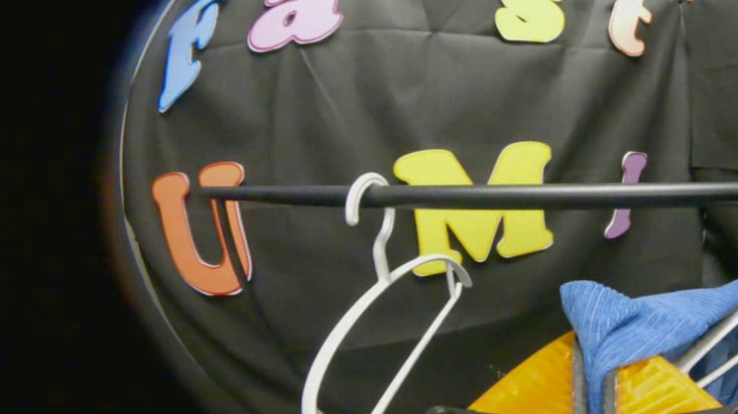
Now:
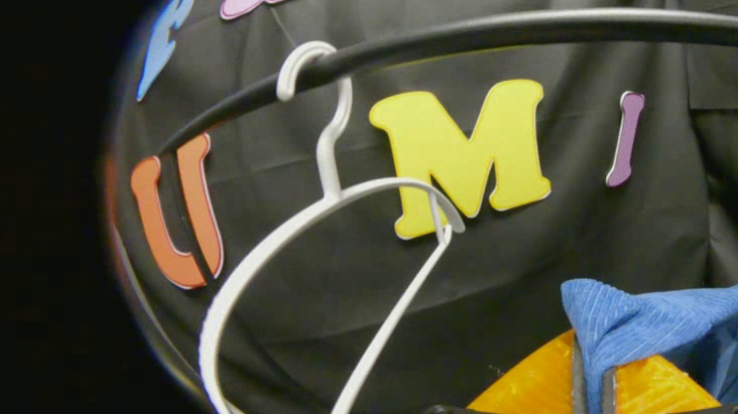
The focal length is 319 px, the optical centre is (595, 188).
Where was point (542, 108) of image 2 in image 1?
[550, 167]
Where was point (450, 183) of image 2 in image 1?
[462, 231]
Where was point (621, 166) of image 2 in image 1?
[620, 221]
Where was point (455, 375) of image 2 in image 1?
[452, 395]
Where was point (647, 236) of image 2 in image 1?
[641, 282]
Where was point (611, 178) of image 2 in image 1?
[610, 232]
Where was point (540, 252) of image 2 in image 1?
[539, 294]
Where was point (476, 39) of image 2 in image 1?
[488, 206]
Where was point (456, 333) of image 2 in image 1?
[457, 360]
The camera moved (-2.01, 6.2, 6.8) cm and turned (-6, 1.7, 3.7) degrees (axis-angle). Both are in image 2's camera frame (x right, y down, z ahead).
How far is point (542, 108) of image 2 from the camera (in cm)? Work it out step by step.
Match in image 1: (550, 167)
Lens distortion: too large to triangulate
Depth by eye: about 60.9 cm
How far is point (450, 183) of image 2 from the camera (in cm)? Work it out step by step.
Match in image 1: (462, 231)
Lens distortion: too large to triangulate
Depth by eye: about 51.3 cm
